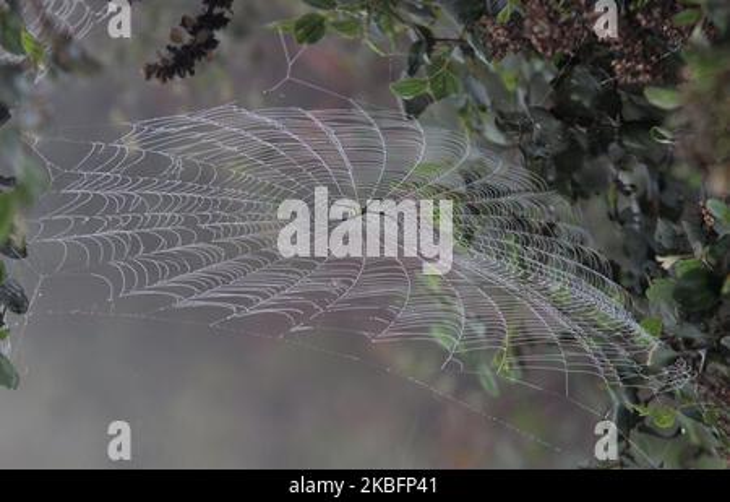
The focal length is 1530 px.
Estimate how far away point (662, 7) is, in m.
0.83
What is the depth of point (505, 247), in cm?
94.0
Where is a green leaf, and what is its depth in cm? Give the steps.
Position in the image: (696, 291)
Edge pixels: (677, 302), (714, 278)
Apparent size = sqrt((714 - 677)^2 + (302 - 278)^2) = 44 px
True size ≈ 2.3 cm
Depth = focal length * true size / apparent size = 1530 * 2.3 / 44 = 80.0 cm
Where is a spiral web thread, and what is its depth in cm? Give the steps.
Position in the image: (239, 272)
Edge pixels: (49, 174), (687, 374)
Apparent size = sqrt((687 - 49)^2 + (374 - 174)^2) = 669 px
True size ≈ 42.1 cm
Depth = focal length * true size / apparent size = 1530 * 42.1 / 669 = 96.3 cm
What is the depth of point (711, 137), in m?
0.77
